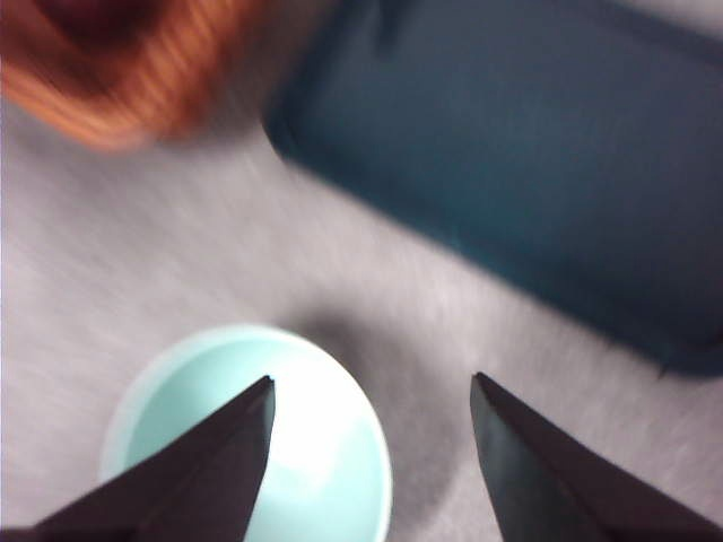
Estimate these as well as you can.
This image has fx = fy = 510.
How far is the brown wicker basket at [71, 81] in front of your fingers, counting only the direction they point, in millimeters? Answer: 224
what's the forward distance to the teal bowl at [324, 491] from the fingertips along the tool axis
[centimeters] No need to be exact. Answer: 8
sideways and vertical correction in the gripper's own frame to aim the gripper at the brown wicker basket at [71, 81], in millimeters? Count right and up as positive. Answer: -180, 66
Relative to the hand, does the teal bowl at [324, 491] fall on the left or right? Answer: left
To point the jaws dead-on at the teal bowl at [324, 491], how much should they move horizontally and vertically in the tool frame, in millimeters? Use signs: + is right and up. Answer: -23, -115
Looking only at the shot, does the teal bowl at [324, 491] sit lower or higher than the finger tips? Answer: lower
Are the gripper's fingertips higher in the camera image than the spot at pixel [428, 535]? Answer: yes
